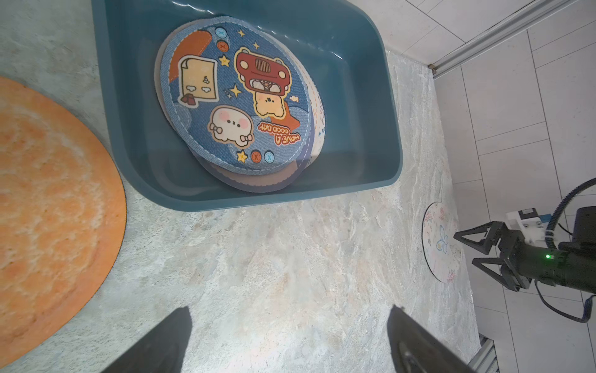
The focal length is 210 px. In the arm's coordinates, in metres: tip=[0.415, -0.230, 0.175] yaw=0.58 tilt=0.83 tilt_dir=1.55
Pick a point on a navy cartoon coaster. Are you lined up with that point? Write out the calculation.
Navy cartoon coaster: at (234, 100)
Where the gripper would land, going straight down: (215, 266)
Gap right in the picture ≈ 0.004 m
Gap up in the picture ≈ 0.174 m
Picture right, in the arm's axes = (cos(yaw), sin(yaw)) = (cos(0.58), sin(0.58)) = (0.836, 0.548)
Picture up, in the arm's axes = (-sin(yaw), cos(yaw)) = (-0.548, 0.836)
Move = gap right × picture right + gap up × picture up = 0.004 × (0.836, 0.548) + 0.174 × (-0.548, 0.836) = (-0.092, 0.148) m
New position = tip + move = (0.415, -0.230) + (-0.092, 0.148) = (0.323, -0.082) m
Distance to move = √((-0.092)² + 0.148²) = 0.174 m
Lined up (within 0.02 m)? 0.174 ≥ 0.02, so no
